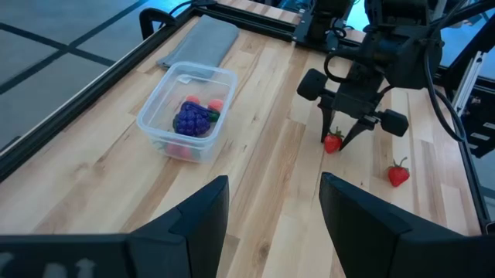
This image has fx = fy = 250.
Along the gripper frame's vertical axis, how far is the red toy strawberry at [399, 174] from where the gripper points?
down 0.146 meters
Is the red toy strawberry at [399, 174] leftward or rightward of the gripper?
right
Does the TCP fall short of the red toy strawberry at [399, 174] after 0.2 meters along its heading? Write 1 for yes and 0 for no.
1
